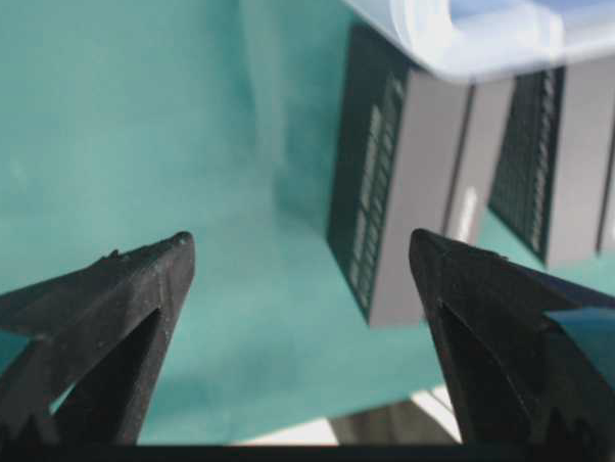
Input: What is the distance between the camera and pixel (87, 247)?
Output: 39.0 cm
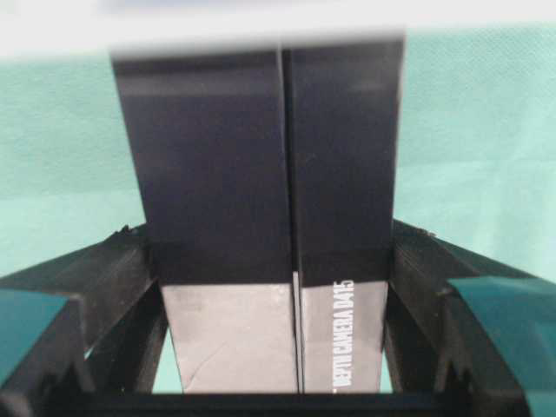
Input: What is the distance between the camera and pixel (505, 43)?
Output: 19.7 cm
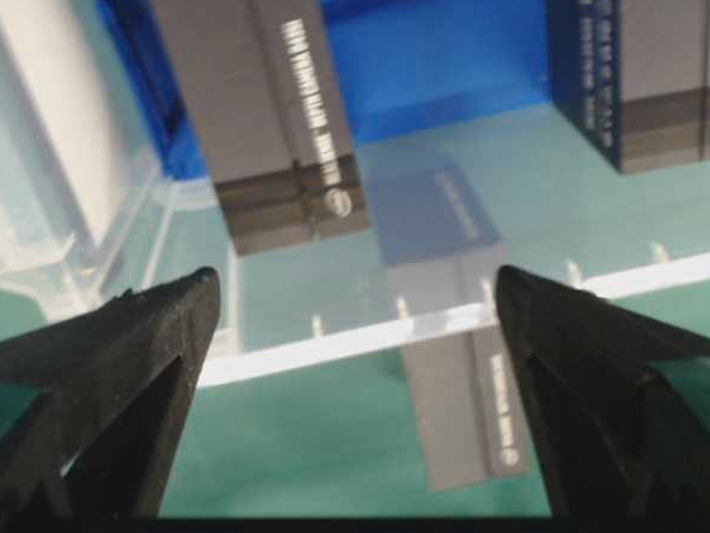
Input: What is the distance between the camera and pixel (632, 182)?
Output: 30.5 cm
